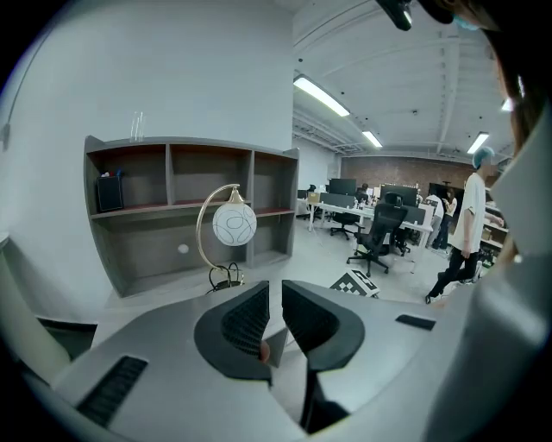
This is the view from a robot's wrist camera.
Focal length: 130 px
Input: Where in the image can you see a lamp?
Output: (232, 227)
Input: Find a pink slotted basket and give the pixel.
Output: No pink slotted basket in view.
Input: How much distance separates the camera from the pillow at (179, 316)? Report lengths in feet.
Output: Not in frame.
